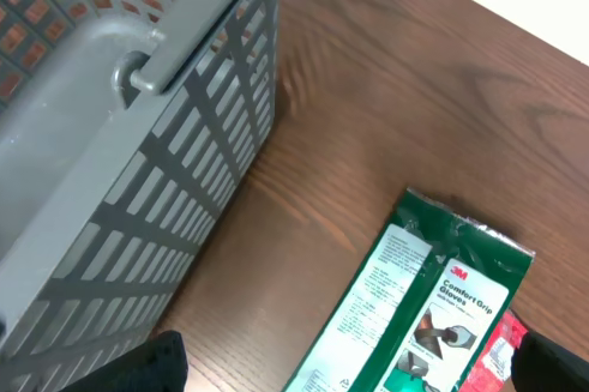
If this photo were rotated 90 degrees counterclockwise, would the green package end up nearer the bottom or top?
top
Once the photo is flipped left to right, which side of the frame holds the green package, right or left?
left
If the gripper is at the image centre, which way, right or left, must it move in the image to reach the red packet at pixel (486, 378)?
right
